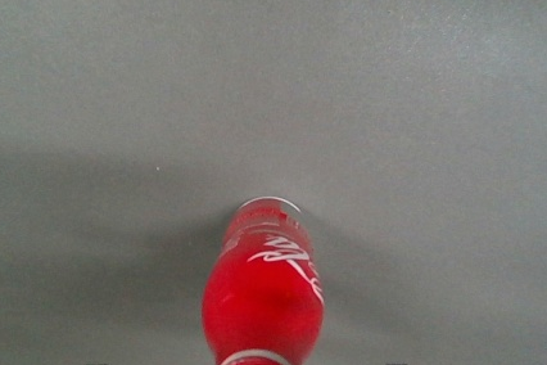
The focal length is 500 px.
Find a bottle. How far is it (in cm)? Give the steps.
Pixel: (262, 307)
Opposite edges: (206, 334), (317, 334)
Span in the image = 317 − 206 = 111 px
Physical span ≈ 3.9 cm
Depth = focal length × physical span / span in the image = 500 × 3.9 / 111 = 17.6 cm
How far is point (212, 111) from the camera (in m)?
0.298
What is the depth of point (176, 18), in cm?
28.6
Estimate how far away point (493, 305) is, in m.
0.331
